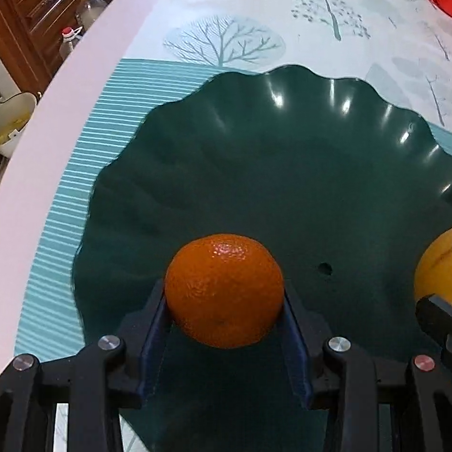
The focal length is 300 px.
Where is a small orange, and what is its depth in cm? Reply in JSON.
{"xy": [225, 288], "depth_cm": 9.4}
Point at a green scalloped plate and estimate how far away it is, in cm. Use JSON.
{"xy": [302, 163], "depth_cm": 16.3}
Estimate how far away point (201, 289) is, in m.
0.094
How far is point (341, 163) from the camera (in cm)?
16.4
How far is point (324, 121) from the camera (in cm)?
16.8
